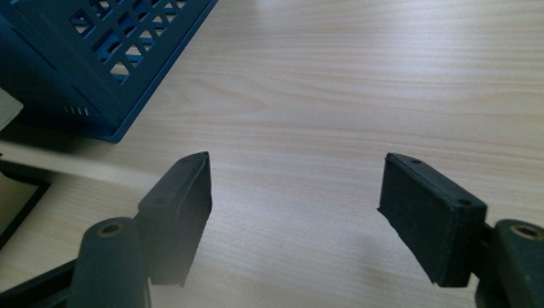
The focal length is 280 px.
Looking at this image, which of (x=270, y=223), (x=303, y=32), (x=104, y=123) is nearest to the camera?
(x=270, y=223)

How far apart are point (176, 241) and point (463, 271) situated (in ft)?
0.223

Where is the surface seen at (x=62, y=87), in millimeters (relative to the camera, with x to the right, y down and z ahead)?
(-124, -39, 164)

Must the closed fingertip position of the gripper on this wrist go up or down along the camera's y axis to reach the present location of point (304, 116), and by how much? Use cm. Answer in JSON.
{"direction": "up", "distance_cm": 3.0}

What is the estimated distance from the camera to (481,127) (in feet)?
0.504

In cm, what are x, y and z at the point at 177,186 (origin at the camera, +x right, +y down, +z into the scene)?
(-2.5, 0.9, 7.3)

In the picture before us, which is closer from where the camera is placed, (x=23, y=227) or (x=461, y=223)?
(x=461, y=223)

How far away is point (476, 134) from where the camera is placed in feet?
0.499

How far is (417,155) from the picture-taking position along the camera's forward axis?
151 mm

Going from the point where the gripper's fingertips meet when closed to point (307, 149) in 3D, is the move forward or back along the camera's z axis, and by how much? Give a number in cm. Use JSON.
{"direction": "forward", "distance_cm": 5.2}

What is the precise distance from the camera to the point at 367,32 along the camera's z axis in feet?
0.695

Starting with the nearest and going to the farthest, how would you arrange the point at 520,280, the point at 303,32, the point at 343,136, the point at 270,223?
the point at 520,280
the point at 270,223
the point at 343,136
the point at 303,32

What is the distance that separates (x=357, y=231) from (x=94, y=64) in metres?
0.178

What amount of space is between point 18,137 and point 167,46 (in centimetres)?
13.1

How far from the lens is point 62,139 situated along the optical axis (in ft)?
0.661

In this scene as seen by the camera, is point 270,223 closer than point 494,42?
Yes

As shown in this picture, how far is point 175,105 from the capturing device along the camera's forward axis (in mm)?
203

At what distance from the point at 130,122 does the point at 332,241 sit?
0.159 meters

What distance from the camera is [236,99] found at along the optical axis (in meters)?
0.197

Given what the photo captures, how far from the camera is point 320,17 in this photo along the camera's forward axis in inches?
9.17

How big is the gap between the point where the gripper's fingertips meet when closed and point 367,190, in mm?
53

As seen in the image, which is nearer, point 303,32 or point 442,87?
point 442,87

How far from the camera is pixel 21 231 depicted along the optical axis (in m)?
0.164

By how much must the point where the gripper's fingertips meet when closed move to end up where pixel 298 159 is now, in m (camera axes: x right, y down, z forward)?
(0.007, -0.003, 0.049)

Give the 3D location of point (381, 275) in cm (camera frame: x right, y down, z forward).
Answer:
(4.9, 5.4, 12.2)

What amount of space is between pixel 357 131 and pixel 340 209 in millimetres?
50
